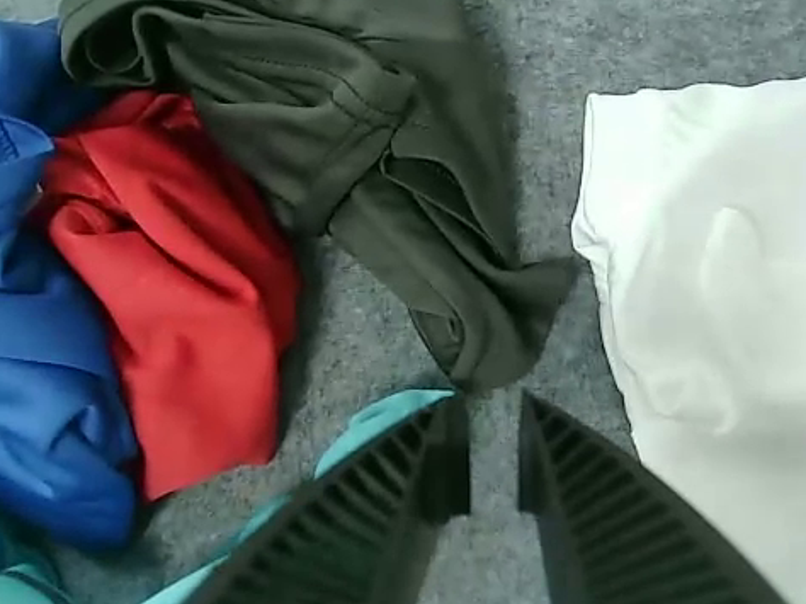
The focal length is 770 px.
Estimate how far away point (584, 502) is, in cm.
10.4
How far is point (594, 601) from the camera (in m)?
0.09
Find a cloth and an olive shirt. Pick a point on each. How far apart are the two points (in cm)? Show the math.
Cloth: pixel (167, 232), depth ≈ 24.6 cm
Olive shirt: pixel (322, 50), depth ≈ 24.0 cm
Gap across the image ≈ 7.6 cm
Depth gap = 24.6 − 24.0 = 0.6 cm
Distance = √(gap across the image² + depth gap²) = √(7.6² + 0.6²) = 7.6 cm
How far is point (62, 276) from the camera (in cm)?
23.7
